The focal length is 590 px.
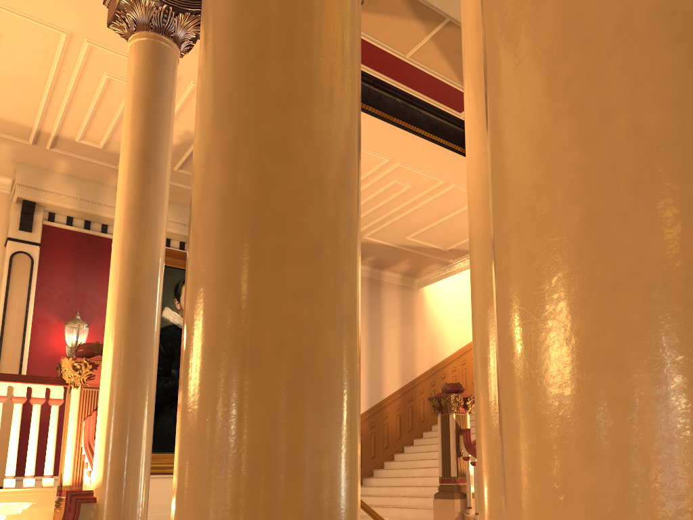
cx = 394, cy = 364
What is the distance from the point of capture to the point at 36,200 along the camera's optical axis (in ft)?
25.8

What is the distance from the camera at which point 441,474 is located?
7.44 m

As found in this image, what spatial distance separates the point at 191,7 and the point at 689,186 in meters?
5.13

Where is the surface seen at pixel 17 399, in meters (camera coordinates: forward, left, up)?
(4.62, 2.94, -0.27)

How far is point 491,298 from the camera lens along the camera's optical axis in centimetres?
163

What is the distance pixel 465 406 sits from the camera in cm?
757

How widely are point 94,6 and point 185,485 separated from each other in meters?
5.94

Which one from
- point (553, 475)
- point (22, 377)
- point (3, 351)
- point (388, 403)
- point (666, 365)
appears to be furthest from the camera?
point (388, 403)

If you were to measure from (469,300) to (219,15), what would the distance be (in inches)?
501

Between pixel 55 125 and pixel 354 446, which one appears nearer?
pixel 354 446

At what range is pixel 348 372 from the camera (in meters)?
1.11

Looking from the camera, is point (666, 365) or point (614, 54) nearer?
point (666, 365)

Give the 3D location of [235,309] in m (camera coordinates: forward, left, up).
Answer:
(1.03, 0.28, 0.10)

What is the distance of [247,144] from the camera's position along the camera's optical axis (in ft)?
3.58

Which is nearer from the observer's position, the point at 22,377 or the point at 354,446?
the point at 354,446

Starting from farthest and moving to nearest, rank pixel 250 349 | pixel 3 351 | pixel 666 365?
pixel 3 351
pixel 250 349
pixel 666 365

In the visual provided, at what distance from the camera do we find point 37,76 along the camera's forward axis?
6155mm

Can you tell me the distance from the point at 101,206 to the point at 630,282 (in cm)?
930

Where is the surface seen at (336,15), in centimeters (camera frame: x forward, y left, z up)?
(121, 13, 72)

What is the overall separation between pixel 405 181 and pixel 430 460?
4767 mm

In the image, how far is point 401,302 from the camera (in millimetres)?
12390

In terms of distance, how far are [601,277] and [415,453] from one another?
10.9 metres

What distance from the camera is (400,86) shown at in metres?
6.23
